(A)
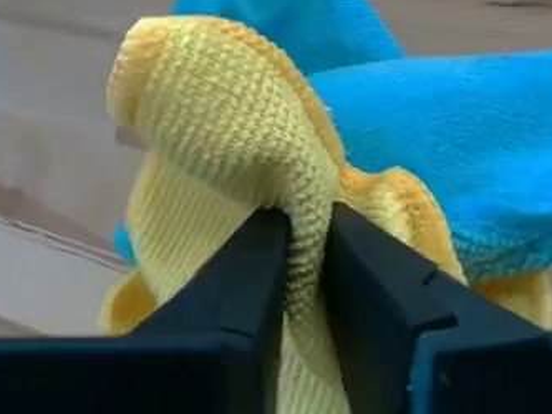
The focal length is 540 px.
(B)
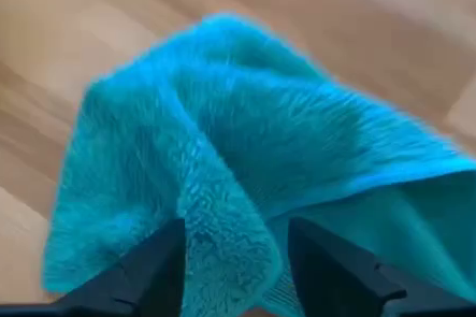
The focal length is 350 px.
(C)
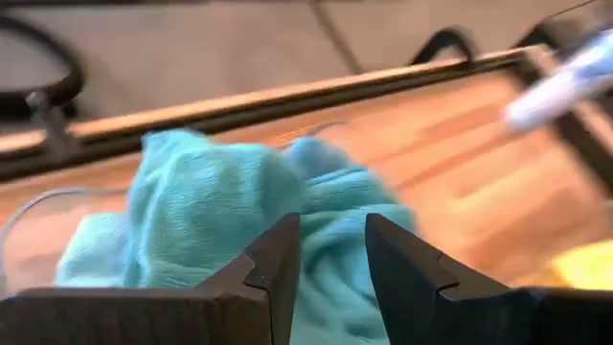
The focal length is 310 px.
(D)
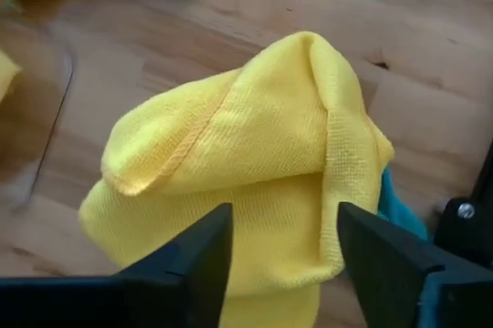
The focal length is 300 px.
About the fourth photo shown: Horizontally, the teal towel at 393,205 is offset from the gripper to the right.
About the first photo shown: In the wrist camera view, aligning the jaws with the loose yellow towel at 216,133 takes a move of 0.018 m to the left and 0.020 m up.
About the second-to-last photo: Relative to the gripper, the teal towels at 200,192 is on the left.
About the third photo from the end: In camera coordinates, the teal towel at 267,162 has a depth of 0.121 m.
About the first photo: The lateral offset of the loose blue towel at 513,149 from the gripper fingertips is 0.065 m to the right.
